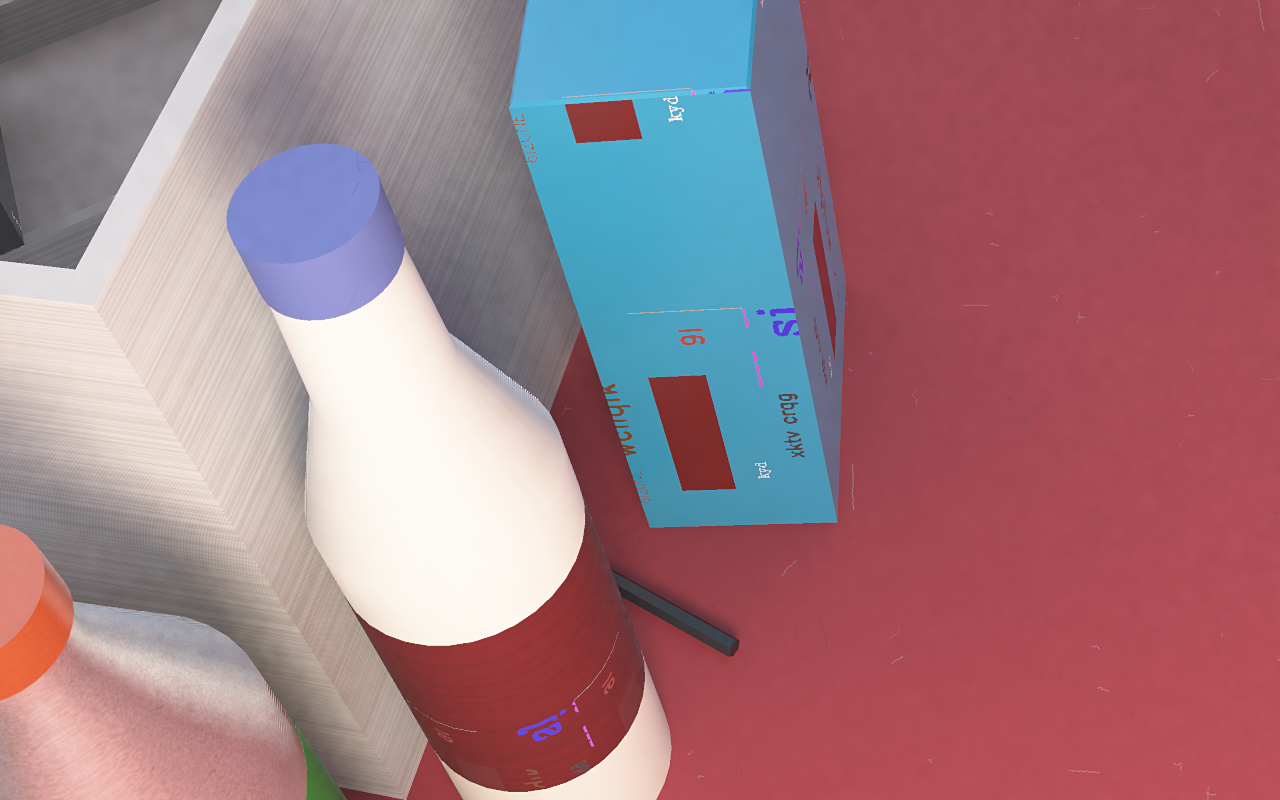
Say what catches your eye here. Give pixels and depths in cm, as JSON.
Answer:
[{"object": "box", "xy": [695, 244], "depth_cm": 50.3}]

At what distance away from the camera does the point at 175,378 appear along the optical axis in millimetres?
430

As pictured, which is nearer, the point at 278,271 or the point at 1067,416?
the point at 278,271

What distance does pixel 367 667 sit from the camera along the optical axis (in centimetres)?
53.8

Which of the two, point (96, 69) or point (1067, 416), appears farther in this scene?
point (96, 69)

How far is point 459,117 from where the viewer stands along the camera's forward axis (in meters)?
0.552

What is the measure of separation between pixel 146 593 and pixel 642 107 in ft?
0.560

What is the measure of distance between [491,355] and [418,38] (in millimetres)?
107

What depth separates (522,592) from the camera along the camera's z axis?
0.456m

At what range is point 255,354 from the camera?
461 mm

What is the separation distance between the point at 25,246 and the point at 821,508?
23.2 cm

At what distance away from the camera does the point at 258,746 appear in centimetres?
41.0

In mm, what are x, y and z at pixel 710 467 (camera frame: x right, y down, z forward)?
(20, 19, 581)

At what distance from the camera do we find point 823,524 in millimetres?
600

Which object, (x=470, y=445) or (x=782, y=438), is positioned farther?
(x=782, y=438)

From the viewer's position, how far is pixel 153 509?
466mm

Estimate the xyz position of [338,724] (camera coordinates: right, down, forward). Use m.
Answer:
(-0.079, 0.085, 0.540)
